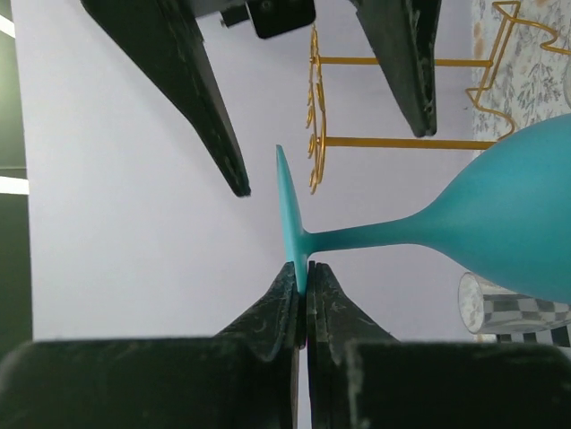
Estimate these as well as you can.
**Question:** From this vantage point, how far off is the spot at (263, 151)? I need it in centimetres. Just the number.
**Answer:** 80.0

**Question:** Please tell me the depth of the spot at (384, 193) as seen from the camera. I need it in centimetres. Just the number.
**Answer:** 79.2

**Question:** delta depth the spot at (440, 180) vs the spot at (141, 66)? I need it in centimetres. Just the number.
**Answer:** 66.2

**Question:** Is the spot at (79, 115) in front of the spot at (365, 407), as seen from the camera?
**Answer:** no

